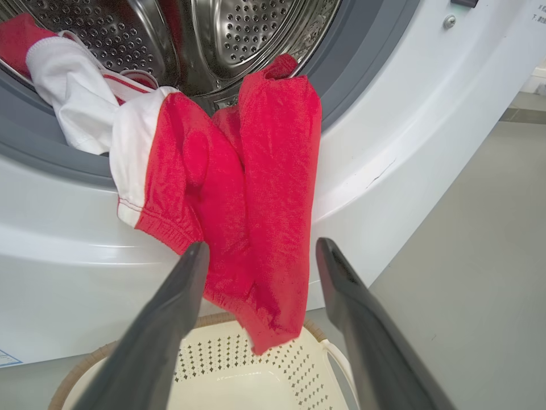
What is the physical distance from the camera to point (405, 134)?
243 mm

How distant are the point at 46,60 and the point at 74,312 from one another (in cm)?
24.2

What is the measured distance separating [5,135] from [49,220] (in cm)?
7.2

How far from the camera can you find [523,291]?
1.898ft

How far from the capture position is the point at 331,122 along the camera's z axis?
0.727ft

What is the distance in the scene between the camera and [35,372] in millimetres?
358

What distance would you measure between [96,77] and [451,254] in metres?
0.72

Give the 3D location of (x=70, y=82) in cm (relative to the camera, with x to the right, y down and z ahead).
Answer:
(-14.9, -9.0, 19.4)

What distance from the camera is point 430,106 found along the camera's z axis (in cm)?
22.9

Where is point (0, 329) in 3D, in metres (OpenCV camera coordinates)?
(-0.285, 0.130, 0.272)

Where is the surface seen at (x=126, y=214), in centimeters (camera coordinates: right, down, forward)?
(-10.1, 0.7, 18.9)

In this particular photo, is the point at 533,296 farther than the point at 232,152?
Yes

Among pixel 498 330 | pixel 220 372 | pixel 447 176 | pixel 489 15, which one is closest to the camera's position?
pixel 489 15

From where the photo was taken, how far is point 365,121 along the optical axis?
0.757 ft

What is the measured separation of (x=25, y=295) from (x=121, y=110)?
192 mm

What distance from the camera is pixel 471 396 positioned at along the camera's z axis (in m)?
0.42

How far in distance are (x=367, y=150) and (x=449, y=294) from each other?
45.9 cm

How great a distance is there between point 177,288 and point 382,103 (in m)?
0.21

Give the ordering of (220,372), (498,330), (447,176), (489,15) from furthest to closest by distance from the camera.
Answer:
(498,330), (220,372), (447,176), (489,15)

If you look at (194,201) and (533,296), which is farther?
(533,296)

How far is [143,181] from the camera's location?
0.625 ft

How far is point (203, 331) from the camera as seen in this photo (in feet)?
1.04

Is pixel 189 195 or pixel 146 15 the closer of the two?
pixel 189 195
